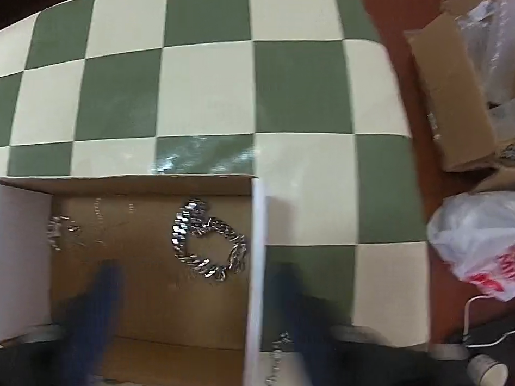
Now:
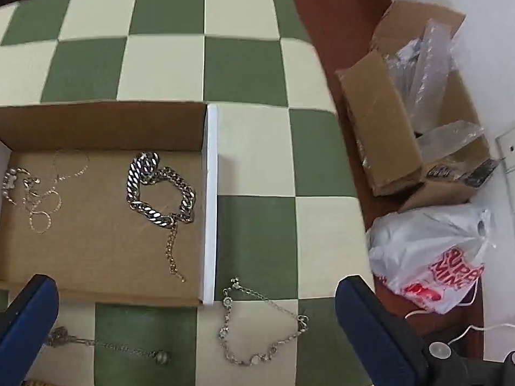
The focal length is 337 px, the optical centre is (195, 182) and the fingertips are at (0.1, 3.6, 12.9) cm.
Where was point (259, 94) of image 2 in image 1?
[319, 117]
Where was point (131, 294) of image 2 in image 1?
[181, 354]
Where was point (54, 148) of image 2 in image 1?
[97, 193]
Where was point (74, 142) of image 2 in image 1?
[117, 190]
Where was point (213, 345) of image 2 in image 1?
out of view
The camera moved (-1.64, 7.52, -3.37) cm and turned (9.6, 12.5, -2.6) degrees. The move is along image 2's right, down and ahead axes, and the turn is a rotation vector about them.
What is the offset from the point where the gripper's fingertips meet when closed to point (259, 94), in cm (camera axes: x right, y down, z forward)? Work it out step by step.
Match in image 1: (319, 117)
Lens distortion: small
Corrected for the turn = (319, 117) rotated by (-9.6, -12.5, 2.6) degrees = (240, 180)
Shift in y = 180 − 94 = 86 px
Pixels from centre = 180 − 182 = -2 px
Depth = (focal length × move down − pixels from centre × move ahead) ÷ shift = (337 × 7.52 − (-2) × (-3.37)) ÷ 86 = (2534.24 − 6.74) ÷ 86 = 2527.5 ÷ 86 = 29.4 cm
Right of the camera ≈ 5.7 cm
Down from the camera ≈ -8.0 cm
From the fingertips = (right, down, depth) − fingertips = (5.7, -8.0, 29.4) − (0.1, 3.6, 12.9) = (5.6, -11.6, 16.5) cm
Between the fingers? no
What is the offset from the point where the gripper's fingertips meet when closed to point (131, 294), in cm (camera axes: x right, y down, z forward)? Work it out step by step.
Match in image 1: (181, 354)
Lens distortion: noticeable, but triangulation still works here
Corrected for the turn = (181, 354) rotated by (-9.6, -12.5, 2.6) degrees = (89, 439)
Shift in y = 439 − 294 = 145 px
Pixels from centre = 439 − 182 = 257 px
Depth = (focal length × move down − pixels from centre × move ahead) ÷ shift = (337 × 7.52 − 257 × (-3.37)) ÷ 145 = (2534.24 − (-866.09)) ÷ 145 = 3400.33 ÷ 145 = 23.5 cm
Right of the camera ≈ -4.7 cm
Down from the camera ≈ 8.2 cm
From the fingertips = (right, down, depth) − fingertips = (-4.7, 8.2, 23.5) − (0.1, 3.6, 12.9) = (-4.8, 4.6, 10.6) cm
Between the fingers? no
